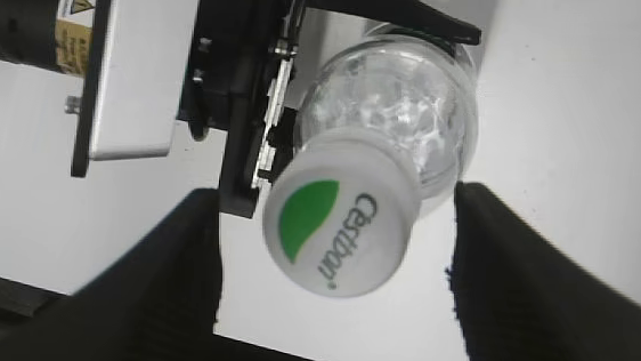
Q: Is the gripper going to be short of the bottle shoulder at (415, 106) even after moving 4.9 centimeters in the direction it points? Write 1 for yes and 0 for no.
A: 0
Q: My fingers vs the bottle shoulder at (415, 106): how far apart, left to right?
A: Right by 2.2 centimeters
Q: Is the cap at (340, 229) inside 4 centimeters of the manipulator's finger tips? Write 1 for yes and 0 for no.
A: 1
